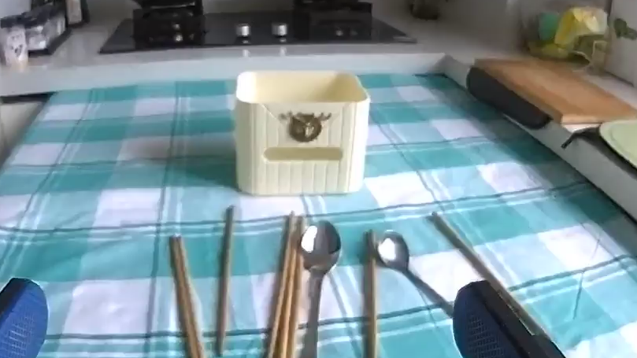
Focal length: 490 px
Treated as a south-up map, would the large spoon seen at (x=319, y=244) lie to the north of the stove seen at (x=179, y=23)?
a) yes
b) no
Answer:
a
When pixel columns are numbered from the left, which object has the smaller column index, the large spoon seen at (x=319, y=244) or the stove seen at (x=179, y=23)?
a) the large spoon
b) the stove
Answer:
b
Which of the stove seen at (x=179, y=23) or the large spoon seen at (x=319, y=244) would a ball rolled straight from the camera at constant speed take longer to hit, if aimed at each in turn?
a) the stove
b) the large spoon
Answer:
a
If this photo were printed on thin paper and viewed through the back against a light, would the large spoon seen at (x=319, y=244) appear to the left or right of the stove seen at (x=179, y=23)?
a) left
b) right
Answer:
a
